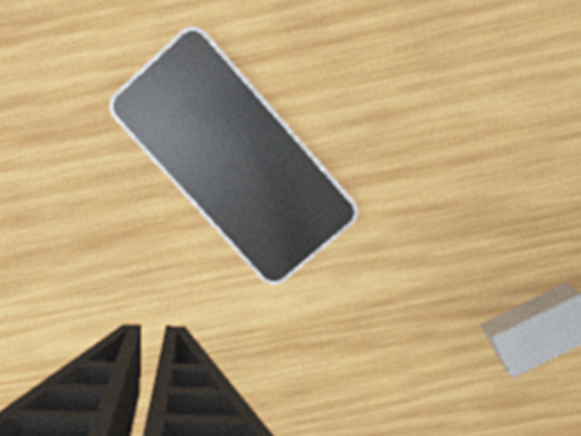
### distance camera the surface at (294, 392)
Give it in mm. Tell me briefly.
About 486 millimeters from the camera.

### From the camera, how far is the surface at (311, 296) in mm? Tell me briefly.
Approximately 472 millimeters.

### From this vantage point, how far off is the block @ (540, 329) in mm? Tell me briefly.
459 millimeters.

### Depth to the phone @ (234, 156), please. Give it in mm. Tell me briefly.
442 millimeters or so.

